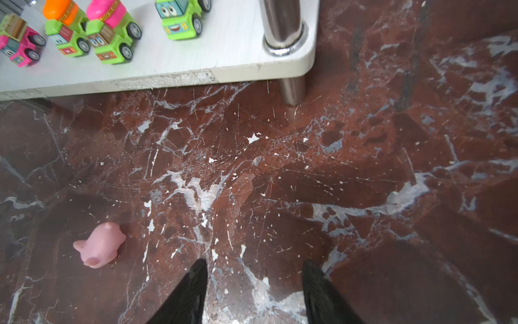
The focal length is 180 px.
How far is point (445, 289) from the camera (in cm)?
11.6
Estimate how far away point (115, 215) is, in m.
0.220
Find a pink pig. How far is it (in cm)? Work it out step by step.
Pixel: (98, 249)
Edge pixels: (92, 232), (111, 260)
Size in the image = sqrt((111 - 92)^2 + (260 - 232)^2) = 34 px
Actual size ≈ 3.4 cm
Distance from the camera = focal length * actual size / size in the image = 180 * 3.4 / 34 = 18.0 cm
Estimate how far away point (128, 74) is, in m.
0.173
